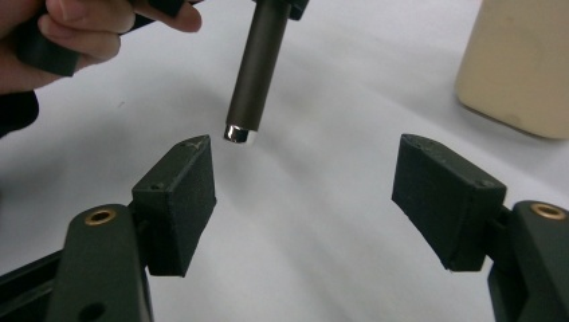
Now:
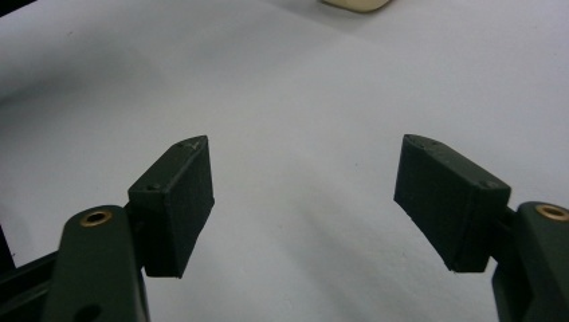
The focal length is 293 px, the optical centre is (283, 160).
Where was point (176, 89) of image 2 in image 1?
[272, 235]
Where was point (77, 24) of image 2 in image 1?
[130, 91]
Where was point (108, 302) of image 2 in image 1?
on the gripper
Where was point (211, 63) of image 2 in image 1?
[319, 194]
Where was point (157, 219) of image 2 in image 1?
on the gripper
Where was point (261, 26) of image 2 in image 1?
[382, 135]
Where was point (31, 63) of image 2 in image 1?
[71, 145]
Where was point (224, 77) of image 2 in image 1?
[346, 226]
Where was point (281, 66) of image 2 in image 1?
hidden
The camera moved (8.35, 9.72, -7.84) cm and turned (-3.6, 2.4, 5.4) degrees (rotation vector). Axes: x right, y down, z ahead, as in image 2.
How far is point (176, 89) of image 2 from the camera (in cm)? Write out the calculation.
Match in image 1: (272, 235)
Lens distortion: small
With the camera's turn undone = (272, 235) rotated by (3.6, -2.4, -5.4) degrees = (266, 217)
Parallax in y = 217 - 89 = 128 px
Pixels from centre = 217 - 160 = 57 px
Depth = (focal length × move down - pixels from centre × move ahead) / parallax = (293 × 9.72 - 57 × (-7.84)) / 128 = (2847.96 - (-446.88)) / 128 = 3294.84 / 128 = 25.7 cm
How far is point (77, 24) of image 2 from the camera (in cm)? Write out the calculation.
Match in image 1: (130, 91)
Lens distortion: small
With the camera's turn undone = (130, 91) rotated by (3.6, -2.4, -5.4) degrees = (104, 85)
Parallax in y = 85 - 24 = 61 px
Pixels from centre = 85 - 160 = -75 px
Depth = (focal length × move down - pixels from centre × move ahead) / parallax = (293 × 9.72 - (-75) × (-7.84)) / 61 = (2847.96 - 588) / 61 = 2259.96 / 61 = 37.0 cm
